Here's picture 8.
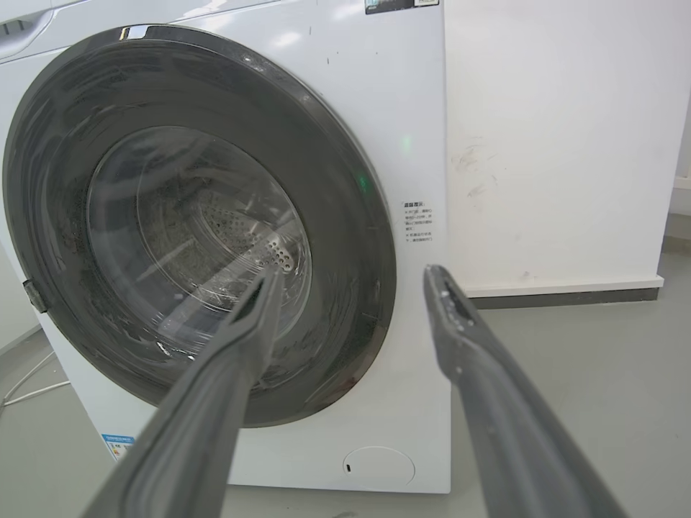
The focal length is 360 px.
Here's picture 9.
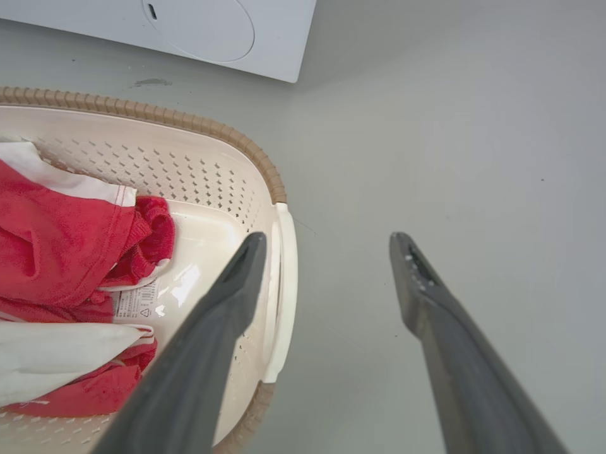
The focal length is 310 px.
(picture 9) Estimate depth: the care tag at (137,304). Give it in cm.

34.0 centimeters

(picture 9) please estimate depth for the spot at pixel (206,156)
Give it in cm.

28.0 centimeters

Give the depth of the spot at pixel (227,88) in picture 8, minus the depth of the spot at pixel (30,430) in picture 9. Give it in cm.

9.8 centimeters

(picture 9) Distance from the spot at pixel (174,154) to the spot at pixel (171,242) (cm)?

11.5 centimeters

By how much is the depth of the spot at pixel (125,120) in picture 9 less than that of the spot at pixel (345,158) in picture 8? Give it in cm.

8.9 centimeters

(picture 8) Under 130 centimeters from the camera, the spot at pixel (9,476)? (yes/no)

yes

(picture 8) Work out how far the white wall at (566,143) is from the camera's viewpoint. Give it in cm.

87.7 centimeters

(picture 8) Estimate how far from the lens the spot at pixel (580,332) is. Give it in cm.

93.2 centimeters

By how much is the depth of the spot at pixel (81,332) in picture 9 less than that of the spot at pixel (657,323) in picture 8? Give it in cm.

63.4 centimeters

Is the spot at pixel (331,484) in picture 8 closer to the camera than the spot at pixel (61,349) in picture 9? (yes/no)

no

